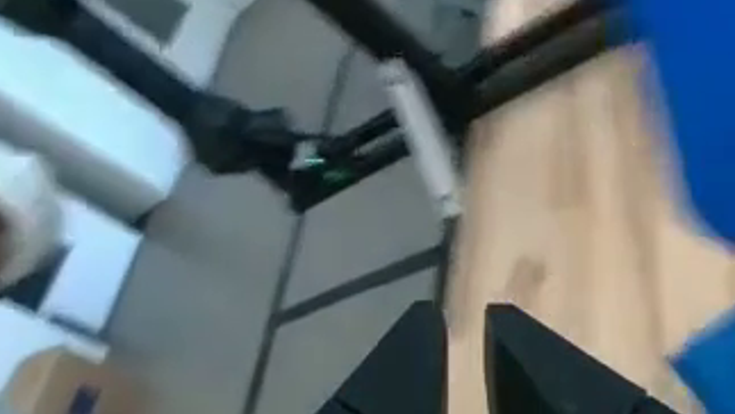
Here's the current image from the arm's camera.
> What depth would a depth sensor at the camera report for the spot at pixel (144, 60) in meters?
0.803
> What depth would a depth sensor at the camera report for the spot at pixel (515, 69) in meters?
0.707
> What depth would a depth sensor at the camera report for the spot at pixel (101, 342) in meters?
3.776
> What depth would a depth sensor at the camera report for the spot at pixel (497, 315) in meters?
0.102
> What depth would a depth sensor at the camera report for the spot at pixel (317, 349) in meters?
2.386
